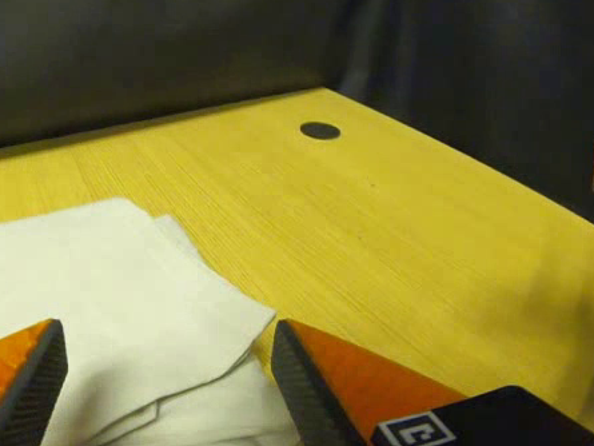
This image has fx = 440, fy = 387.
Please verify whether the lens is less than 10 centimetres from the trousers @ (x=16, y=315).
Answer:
No.
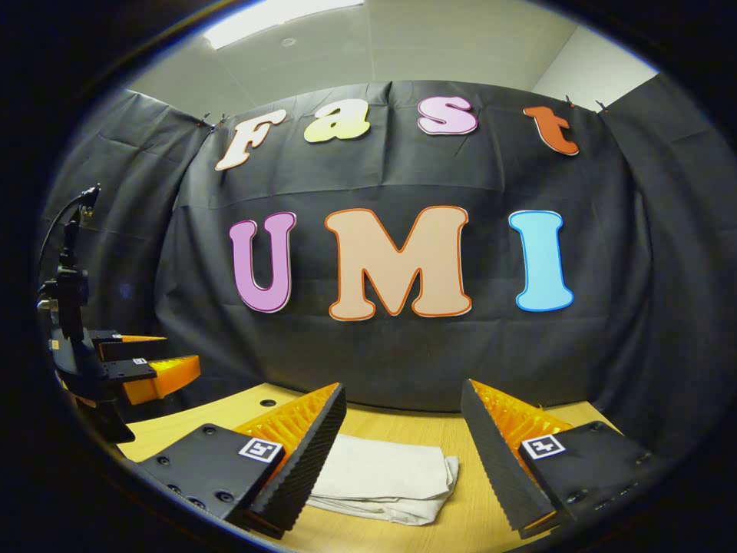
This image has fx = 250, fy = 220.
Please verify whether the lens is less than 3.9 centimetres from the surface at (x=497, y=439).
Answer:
No.
